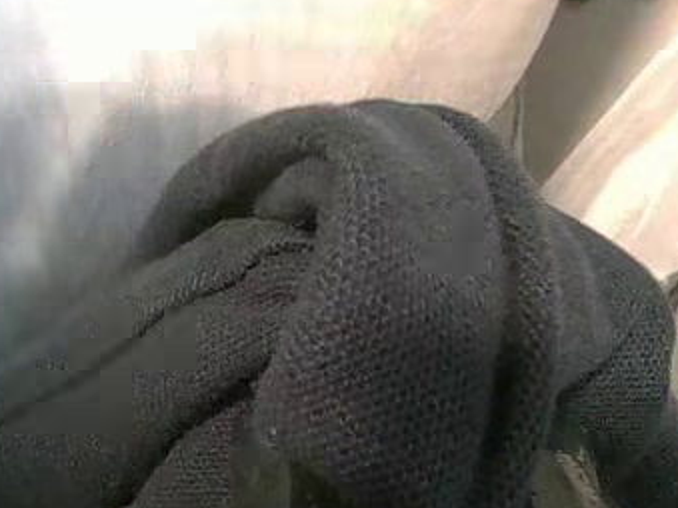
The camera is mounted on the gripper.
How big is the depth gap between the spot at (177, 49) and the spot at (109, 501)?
~40 millimeters

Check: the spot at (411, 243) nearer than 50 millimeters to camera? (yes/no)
no

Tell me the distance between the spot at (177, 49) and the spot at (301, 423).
~96 millimeters

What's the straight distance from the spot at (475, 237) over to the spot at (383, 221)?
~10 millimeters

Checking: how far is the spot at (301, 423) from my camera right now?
~68 millimeters

